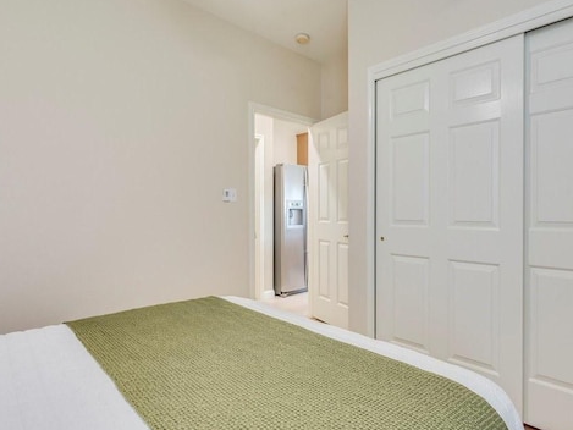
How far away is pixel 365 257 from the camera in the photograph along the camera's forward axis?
241cm

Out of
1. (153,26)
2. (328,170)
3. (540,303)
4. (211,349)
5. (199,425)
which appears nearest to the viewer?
(199,425)

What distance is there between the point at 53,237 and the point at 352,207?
6.15 feet

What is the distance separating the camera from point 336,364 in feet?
3.27

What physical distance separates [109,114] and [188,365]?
1.94 m

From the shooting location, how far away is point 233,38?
2995 millimetres

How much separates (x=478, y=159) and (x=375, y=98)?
86 cm

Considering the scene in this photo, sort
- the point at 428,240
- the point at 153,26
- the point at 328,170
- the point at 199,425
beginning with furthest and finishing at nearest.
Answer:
1. the point at 328,170
2. the point at 153,26
3. the point at 428,240
4. the point at 199,425

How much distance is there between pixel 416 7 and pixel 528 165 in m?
1.19

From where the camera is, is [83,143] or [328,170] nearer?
[83,143]

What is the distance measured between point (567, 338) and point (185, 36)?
308 centimetres

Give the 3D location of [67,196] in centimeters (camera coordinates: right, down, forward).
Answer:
(-130, -11, 224)

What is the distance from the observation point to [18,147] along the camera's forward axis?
2.10 metres

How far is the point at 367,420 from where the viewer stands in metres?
0.72

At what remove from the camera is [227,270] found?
2.95m

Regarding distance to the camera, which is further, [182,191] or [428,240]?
[182,191]

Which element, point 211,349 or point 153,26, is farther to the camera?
point 153,26

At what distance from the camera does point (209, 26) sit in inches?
113

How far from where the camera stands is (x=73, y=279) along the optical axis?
2263 mm

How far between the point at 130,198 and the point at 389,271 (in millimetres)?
1813

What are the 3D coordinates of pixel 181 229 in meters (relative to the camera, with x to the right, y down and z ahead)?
(-0.77, 0.10, 2.71)

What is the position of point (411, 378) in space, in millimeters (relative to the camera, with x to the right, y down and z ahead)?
(329, 428, 894)

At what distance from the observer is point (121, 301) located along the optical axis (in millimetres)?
2432
